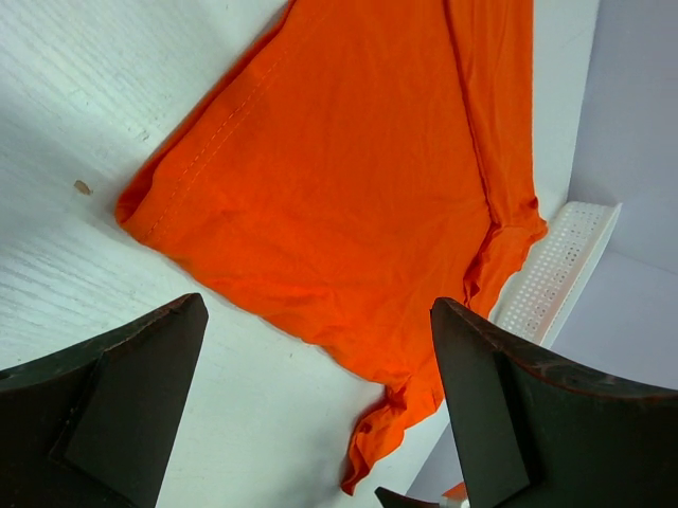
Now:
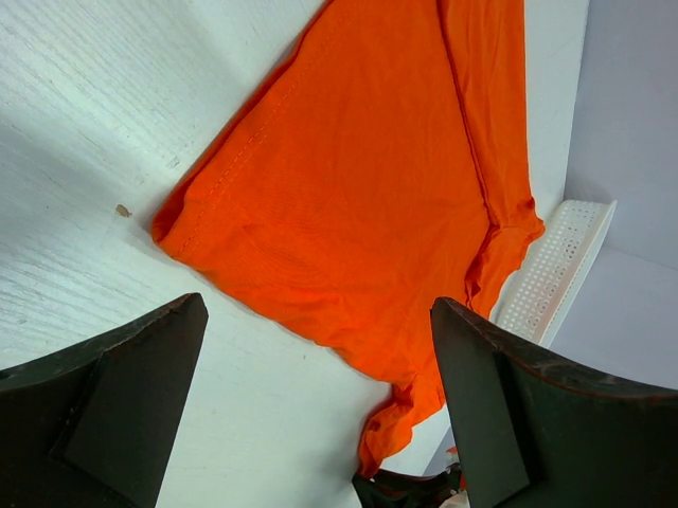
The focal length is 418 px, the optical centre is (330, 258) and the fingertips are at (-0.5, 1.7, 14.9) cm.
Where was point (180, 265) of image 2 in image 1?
[149, 251]
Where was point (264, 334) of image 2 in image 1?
[246, 330]
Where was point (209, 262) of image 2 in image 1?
[182, 249]
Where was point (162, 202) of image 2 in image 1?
[128, 180]
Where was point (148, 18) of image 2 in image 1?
out of view
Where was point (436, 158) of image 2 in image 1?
[437, 149]
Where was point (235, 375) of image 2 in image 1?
[214, 372]
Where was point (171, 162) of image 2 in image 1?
[138, 136]
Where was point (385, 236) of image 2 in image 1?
[379, 230]
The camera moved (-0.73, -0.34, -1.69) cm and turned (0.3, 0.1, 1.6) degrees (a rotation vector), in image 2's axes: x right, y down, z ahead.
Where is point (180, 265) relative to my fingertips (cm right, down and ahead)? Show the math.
Same point in image 1: (149, 251)
Lens distortion: small
Corrected for the turn = (149, 251) rotated by (-0.3, -0.1, -1.6) degrees = (148, 258)
Shift in x = 148 - 180 = -32 px
Pixels from centre = 148 - 330 = -182 px
Depth = (focal length × move right - pixels from centre × move ahead) / shift = (418 × (-0.73) - (-182) × (-1.69)) / (-32) = (-305.14 - 307.58) / (-32) = -612.72 / (-32) = 19.1 cm
Right of the camera = (x - centre x) × depth / focal length = (180 - 330) × 19.1 / 418 = -6.9 cm
Down from the camera = (y - centre y) × depth / focal length = (265 - 258) × 19.1 / 418 = 0.3 cm
Offset = (right, down, depth) - fingertips = (-6.9, 0.3, 19.1) - (-0.5, 1.7, 14.9) = (-6.4, -1.4, 4.2) cm
Would the fingertips close on that exact spot? no
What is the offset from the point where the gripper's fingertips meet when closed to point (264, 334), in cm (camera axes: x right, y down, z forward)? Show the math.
Same point in image 1: (246, 330)
Lens distortion: small
Corrected for the turn = (246, 330) rotated by (-0.3, -0.1, -1.6) degrees = (247, 335)
Shift in x = 247 - 264 = -17 px
Pixels from centre = 247 - 330 = -83 px
Depth = (focal length × move right - pixels from centre × move ahead) / shift = (418 × (-0.73) - (-83) × (-1.69)) / (-17) = (-305.14 - 140.27) / (-17) = -445.41 / (-17) = 26.2 cm
Right of the camera = (x - centre x) × depth / focal length = (264 - 330) × 26.2 / 418 = -4.1 cm
Down from the camera = (y - centre y) × depth / focal length = (334 - 258) × 26.2 / 418 = 4.8 cm
Offset = (right, down, depth) - fingertips = (-4.1, 4.8, 26.2) - (-0.5, 1.7, 14.9) = (-3.6, 3.1, 11.3) cm
Would the fingertips close on that exact spot? no
